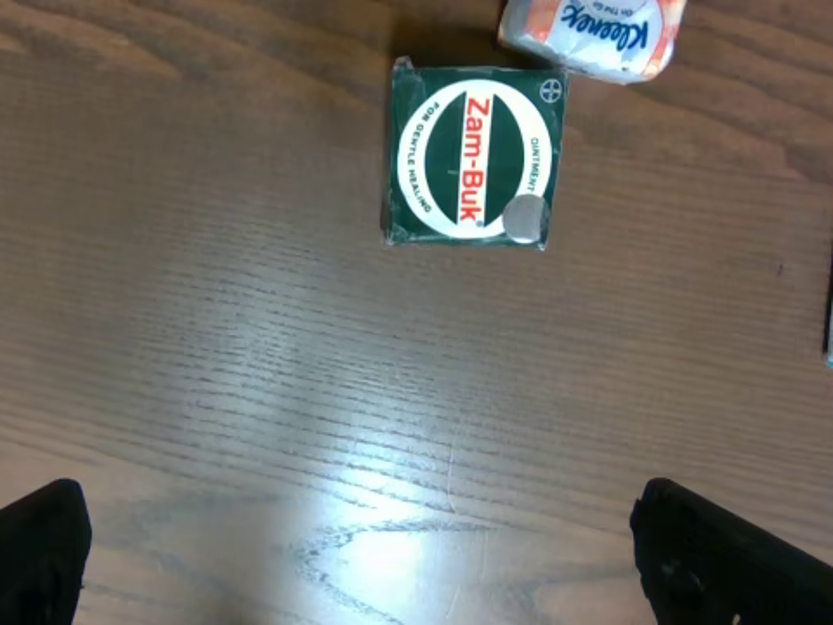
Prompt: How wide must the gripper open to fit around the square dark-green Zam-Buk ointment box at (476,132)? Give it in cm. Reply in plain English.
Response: The square dark-green Zam-Buk ointment box at (476,132) measures 5.9 centimeters across.

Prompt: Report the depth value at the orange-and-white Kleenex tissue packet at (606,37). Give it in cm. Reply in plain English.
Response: In camera coordinates, the orange-and-white Kleenex tissue packet at (606,37) has a depth of 18.5 centimeters.

